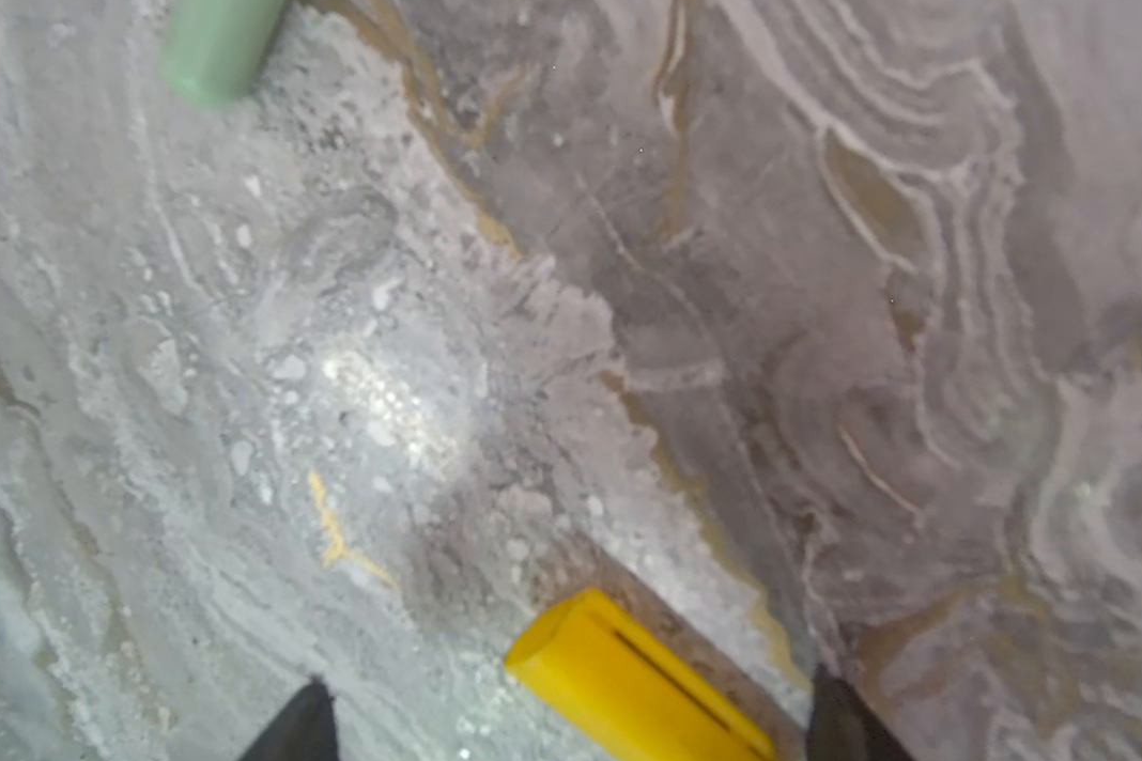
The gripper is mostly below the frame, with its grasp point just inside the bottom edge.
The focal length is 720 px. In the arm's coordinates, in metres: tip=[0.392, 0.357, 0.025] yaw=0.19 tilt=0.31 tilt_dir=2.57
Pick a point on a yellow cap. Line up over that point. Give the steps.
Yellow cap: at (584, 659)
Going straight down, the gripper lands at: (558, 723)
Error right in the picture ≈ 0.004 m
Error up in the picture ≈ 0.008 m
Picture right, in the arm's axes = (cos(yaw), sin(yaw)) = (cos(0.19), sin(0.19)) = (0.982, 0.189)
Picture up, in the arm's axes = (-sin(yaw), cos(yaw)) = (-0.189, 0.982)
Move = error right × picture right + error up × picture up = 0.004 × (0.982, 0.189) + 0.008 × (-0.189, 0.982) = (0.002, 0.009) m
Goal = tip + move = (0.392, 0.357) + (0.002, 0.009) = (0.394, 0.366) m
Length of the move = √(0.002² + 0.009²) = 0.009 m
Lined up before the move (within 0.02 m)? 0.009 < 0.02, so yes
